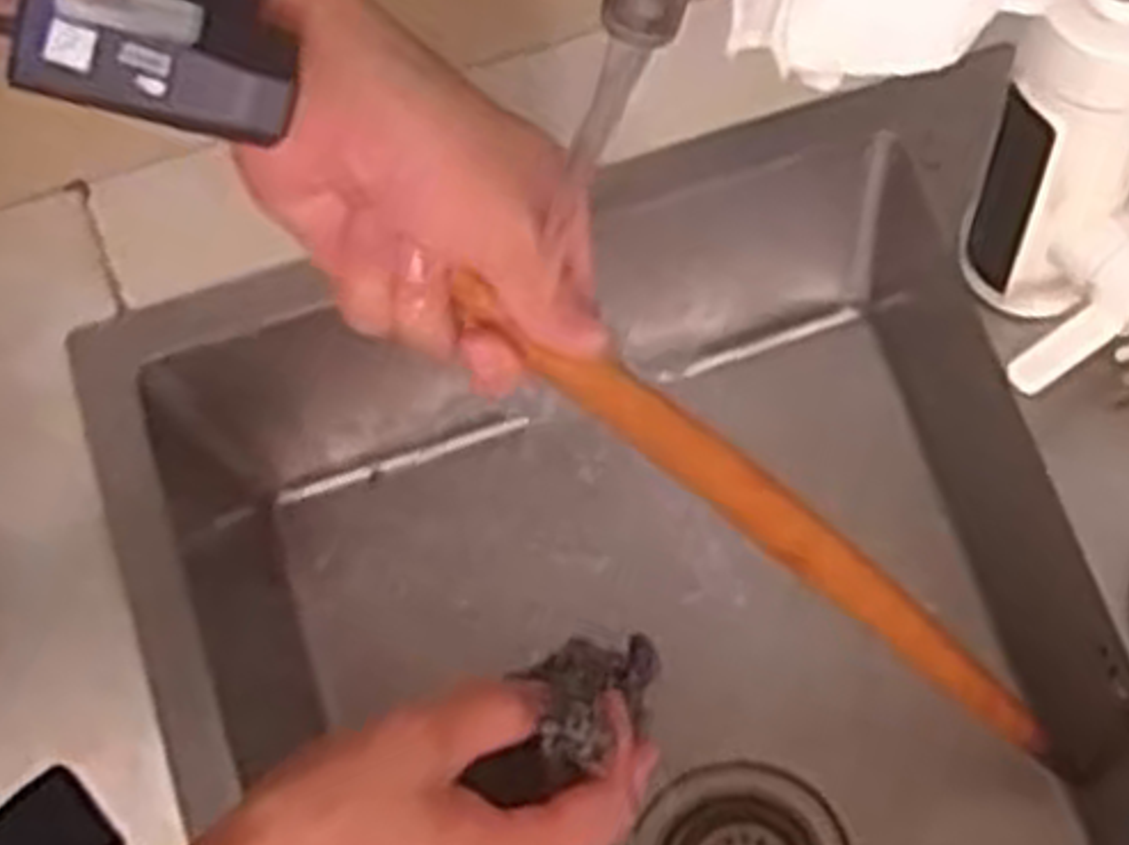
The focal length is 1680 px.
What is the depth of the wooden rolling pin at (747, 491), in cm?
66.6
